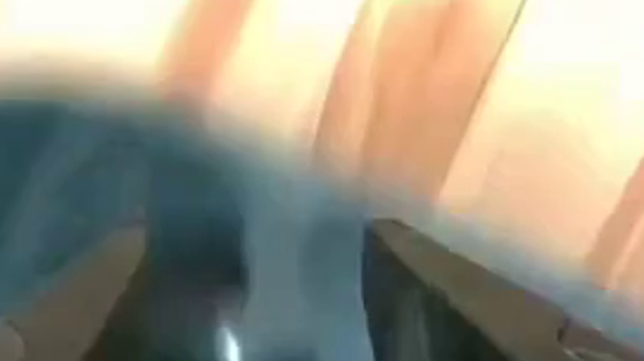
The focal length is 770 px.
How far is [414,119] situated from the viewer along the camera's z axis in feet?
0.721

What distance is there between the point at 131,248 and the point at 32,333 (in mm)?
25

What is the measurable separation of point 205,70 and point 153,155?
30 mm

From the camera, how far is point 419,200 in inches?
8.89

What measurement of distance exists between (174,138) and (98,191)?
0.093ft

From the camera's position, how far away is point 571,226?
0.229 metres

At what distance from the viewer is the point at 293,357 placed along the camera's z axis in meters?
0.231

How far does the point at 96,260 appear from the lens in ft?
0.290

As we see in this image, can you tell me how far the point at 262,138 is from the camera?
220 mm

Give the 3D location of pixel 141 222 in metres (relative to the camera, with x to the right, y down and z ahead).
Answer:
(-0.054, 0.012, 0.225)

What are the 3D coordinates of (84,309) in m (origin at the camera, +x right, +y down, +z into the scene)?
(-0.023, 0.013, 0.074)

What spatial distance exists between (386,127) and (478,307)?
14.1 cm

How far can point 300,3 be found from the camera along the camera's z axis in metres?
0.210

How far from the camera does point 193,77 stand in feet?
0.705

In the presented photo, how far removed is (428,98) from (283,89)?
40 millimetres

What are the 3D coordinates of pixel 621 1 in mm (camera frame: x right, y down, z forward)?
(77, -47, 212)

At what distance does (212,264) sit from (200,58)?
61 mm

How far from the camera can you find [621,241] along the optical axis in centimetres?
23.0
